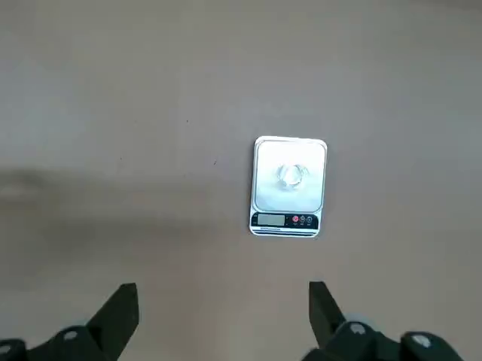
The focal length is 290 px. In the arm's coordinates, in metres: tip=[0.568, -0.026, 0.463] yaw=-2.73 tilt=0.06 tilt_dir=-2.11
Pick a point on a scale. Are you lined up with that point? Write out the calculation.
Scale: pixel (288, 165)
Where the gripper would land: (228, 190)
Error right in the image: about 0.119 m
Error up in the image: about 0.052 m
Image right, in the arm's axes = (cos(yaw), sin(yaw)) = (cos(-2.73), sin(-2.73)) = (-0.916, -0.400)
Image up, in the arm's axes = (-sin(yaw), cos(yaw)) = (0.400, -0.916)
Move = error right * image right + error up * image up = 0.119 * (-0.916, -0.400) + 0.052 * (0.400, -0.916) = (-0.088, -0.095) m
Goal = tip + move = (0.568, -0.026) + (-0.088, -0.095) = (0.480, -0.121) m
Distance to move = sqrt((-0.088)^2 + (-0.095)^2) = 0.129 m
Lined up (within 0.02 m)? 0.129 >= 0.02, so no
